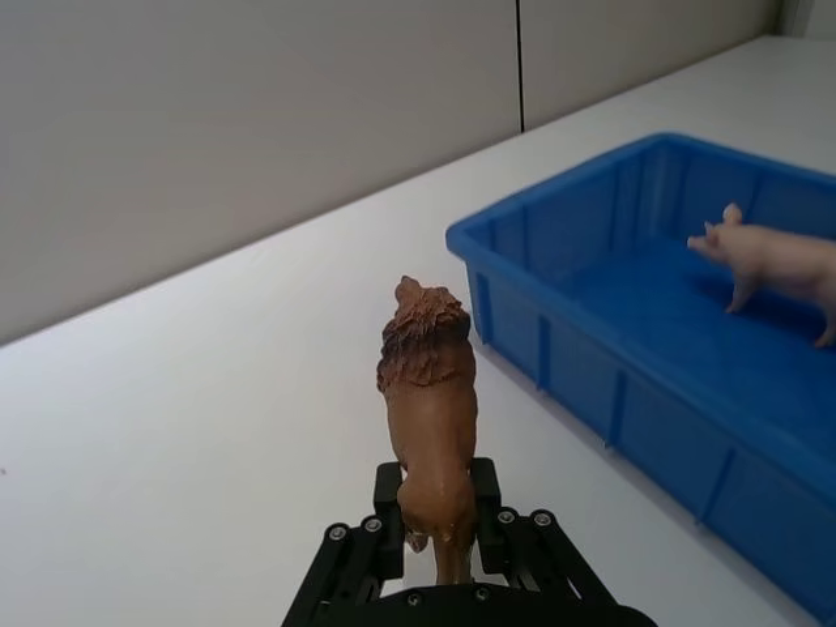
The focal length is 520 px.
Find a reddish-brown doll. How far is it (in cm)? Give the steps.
Position in the image: (429, 413)
Opposite edges: (423, 286), (432, 541)
Apparent size = √((432 - 423)² + (541 - 286)²) = 255 px
Real size ≈ 8.0 cm
Depth = focal length × real size / apparent size = 520 × 8.0 / 255 = 16.3 cm
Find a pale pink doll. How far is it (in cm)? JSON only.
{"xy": [780, 263], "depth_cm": 25.4}
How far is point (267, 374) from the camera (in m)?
0.305
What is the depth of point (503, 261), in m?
0.238
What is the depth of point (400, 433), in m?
0.164
